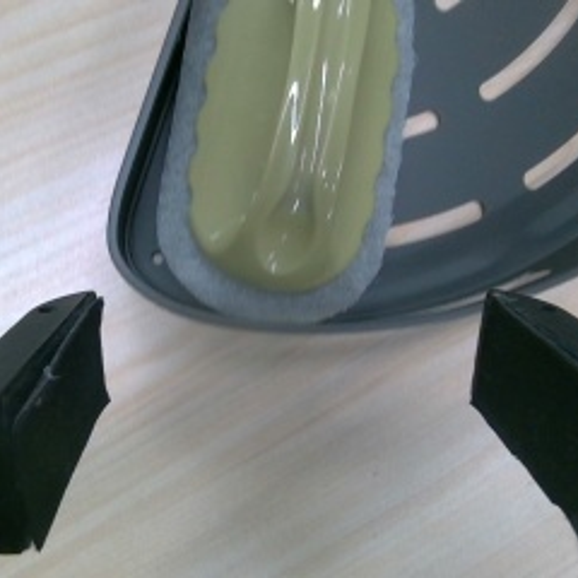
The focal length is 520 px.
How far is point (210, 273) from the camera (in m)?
0.17
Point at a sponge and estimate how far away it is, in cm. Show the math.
Pixel: (237, 275)
Opposite edges: (169, 140), (396, 170)
Apparent size = √((396 − 169)² + (170 − 140)²) = 229 px
Real size ≈ 7.8 cm
Depth = focal length × real size / apparent size = 520 × 7.8 / 229 = 17.7 cm
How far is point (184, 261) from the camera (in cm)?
17.1
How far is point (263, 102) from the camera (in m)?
0.16
